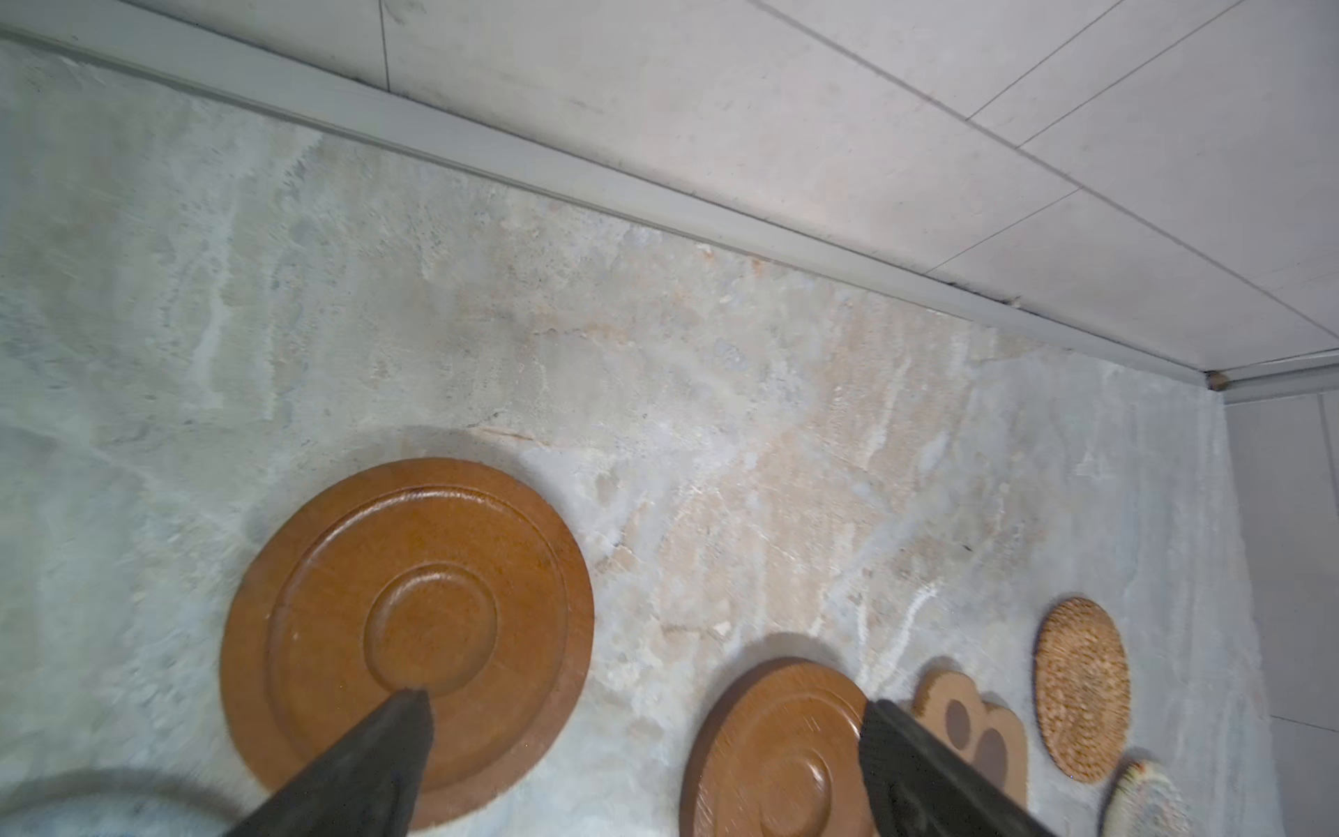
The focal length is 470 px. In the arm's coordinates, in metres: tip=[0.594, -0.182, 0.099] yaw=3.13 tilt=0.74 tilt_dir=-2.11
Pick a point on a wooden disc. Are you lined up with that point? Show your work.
Wooden disc: at (420, 582)
Spot straight below the gripper: (545, 632)
Offset right in the picture ≈ -0.041 m
Offset up in the picture ≈ 0.019 m
Picture right, in the arm's axes = (cos(yaw), sin(yaw)) = (cos(3.13), sin(3.13)) = (-1.000, 0.012)
Picture up, in the arm's axes = (-sin(yaw), cos(yaw)) = (-0.012, -1.000)
Move = offset right × picture right + offset up × picture up = -0.041 × (-1.000, 0.012) + 0.019 × (-0.012, -1.000) = (0.041, -0.019) m
Target = tip + move = (0.594, -0.182) + (0.041, -0.019) = (0.635, -0.201) m
Length of the move = √(0.041² + (-0.019)²) = 0.045 m
Lined up (within 0.02 m)? 0.045 ≥ 0.02, so no
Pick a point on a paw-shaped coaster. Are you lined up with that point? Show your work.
Paw-shaped coaster: at (978, 727)
Spot straight below the gripper: (545, 632)
Offset right in the picture ≈ 0.245 m
Offset up in the picture ≈ -0.070 m
Picture right, in the arm's axes = (cos(yaw), sin(yaw)) = (cos(3.13), sin(3.13)) = (-1.000, 0.012)
Picture up, in the arm's axes = (-sin(yaw), cos(yaw)) = (-0.012, -1.000)
Move = offset right × picture right + offset up × picture up = 0.245 × (-1.000, 0.012) + (-0.070) × (-0.012, -1.000) = (-0.244, 0.073) m
Target = tip + move = (0.594, -0.182) + (-0.244, 0.073) = (0.350, -0.109) m
Length of the move = √((-0.244)² + 0.073²) = 0.255 m
Lined up (within 0.02 m)? 0.255 ≥ 0.02, so no
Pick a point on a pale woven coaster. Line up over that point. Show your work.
Pale woven coaster: at (1081, 672)
Spot straight below the gripper: (545, 632)
Offset right in the picture ≈ 0.362 m
Offset up in the picture ≈ -0.058 m
Picture right, in the arm's axes = (cos(yaw), sin(yaw)) = (cos(3.13), sin(3.13)) = (-1.000, 0.012)
Picture up, in the arm's axes = (-sin(yaw), cos(yaw)) = (-0.012, -1.000)
Move = offset right × picture right + offset up × picture up = 0.362 × (-1.000, 0.012) + (-0.058) × (-0.012, -1.000) = (-0.361, 0.062) m
Target = tip + move = (0.594, -0.182) + (-0.361, 0.062) = (0.233, -0.120) m
Length of the move = √((-0.361)² + 0.062²) = 0.366 m
Lined up to begin with (within 0.02 m)? 0.366 ≥ 0.02, so no
